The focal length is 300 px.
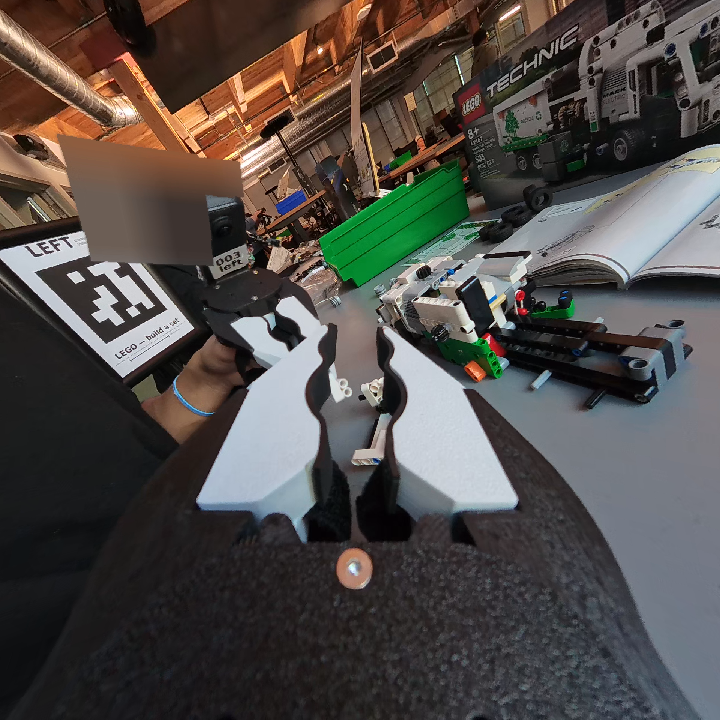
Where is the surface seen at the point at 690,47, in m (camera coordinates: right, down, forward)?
(0.318, -0.301, 0.291)

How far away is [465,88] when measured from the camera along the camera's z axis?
1.497 feet

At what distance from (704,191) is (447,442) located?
1.105 ft

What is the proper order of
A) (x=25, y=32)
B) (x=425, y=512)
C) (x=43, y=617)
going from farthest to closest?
(x=25, y=32), (x=43, y=617), (x=425, y=512)

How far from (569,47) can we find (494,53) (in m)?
6.337

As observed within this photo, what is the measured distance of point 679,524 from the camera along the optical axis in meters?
0.114

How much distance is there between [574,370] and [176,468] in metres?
0.206

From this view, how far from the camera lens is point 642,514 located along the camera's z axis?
0.122 metres

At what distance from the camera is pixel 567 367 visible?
18.7 cm

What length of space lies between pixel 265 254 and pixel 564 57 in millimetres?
2282

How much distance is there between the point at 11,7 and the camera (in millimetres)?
2464

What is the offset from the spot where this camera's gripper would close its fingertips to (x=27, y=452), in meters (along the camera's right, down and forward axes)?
(-0.210, 0.074, 0.039)

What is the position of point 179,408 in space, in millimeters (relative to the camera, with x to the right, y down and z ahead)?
(-211, 57, 353)

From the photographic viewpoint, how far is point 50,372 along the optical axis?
0.796ft

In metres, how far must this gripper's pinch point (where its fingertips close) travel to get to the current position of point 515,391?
0.122

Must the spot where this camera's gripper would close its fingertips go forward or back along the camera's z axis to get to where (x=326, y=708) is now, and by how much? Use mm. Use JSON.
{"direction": "back", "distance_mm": 115}

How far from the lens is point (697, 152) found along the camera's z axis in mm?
265

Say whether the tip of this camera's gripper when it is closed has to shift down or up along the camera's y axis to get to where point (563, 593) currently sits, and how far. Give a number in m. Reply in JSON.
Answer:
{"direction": "down", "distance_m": 0.054}

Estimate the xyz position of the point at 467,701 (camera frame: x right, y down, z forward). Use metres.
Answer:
(0.013, 0.042, 0.037)

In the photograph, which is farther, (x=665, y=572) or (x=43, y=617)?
(x=43, y=617)

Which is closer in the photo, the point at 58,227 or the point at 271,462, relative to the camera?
the point at 271,462

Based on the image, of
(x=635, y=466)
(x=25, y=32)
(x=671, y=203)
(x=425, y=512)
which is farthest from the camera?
(x=25, y=32)

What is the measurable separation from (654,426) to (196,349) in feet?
2.963

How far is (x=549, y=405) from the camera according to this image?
0.595ft

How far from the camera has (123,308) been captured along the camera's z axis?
0.615 metres

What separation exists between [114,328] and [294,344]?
1.691ft

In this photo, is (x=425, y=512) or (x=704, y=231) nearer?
(x=425, y=512)
